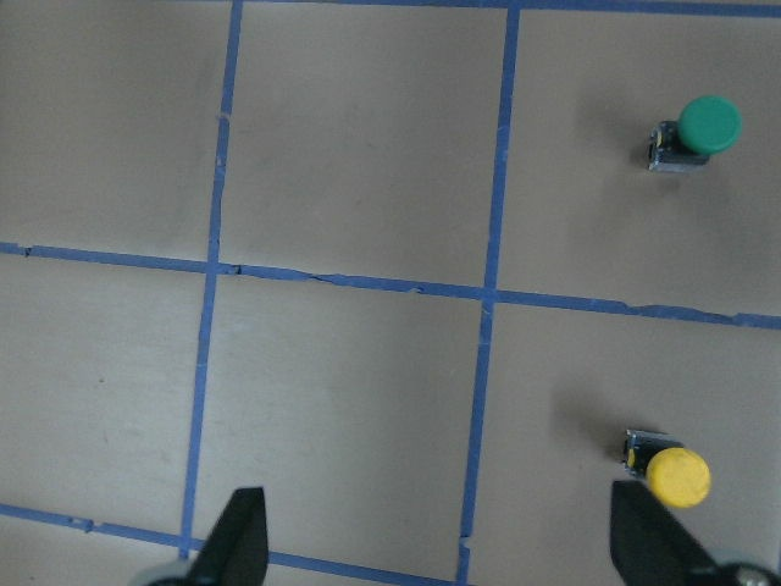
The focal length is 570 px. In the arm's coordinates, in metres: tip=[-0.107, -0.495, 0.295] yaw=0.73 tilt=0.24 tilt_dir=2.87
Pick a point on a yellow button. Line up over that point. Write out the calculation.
Yellow button: pixel (679, 473)
Where the gripper would land: (460, 397)
Offset right in the picture ≈ 0.142 m
Offset up in the picture ≈ -0.042 m
Picture right, in the arm's axes = (cos(yaw), sin(yaw)) = (cos(0.73), sin(0.73)) = (0.745, 0.667)
Picture up, in the arm's axes = (-sin(yaw), cos(yaw)) = (-0.667, 0.745)
Move = offset right * picture right + offset up * picture up = 0.142 * (0.745, 0.667) + (-0.042) * (-0.667, 0.745) = (0.134, 0.063) m
Target = tip + move = (-0.107, -0.495) + (0.134, 0.063) = (0.027, -0.432) m
Length of the move = sqrt(0.134^2 + 0.063^2) = 0.148 m
Lined up to begin with (within 0.02 m)? 0.148 >= 0.02, so no
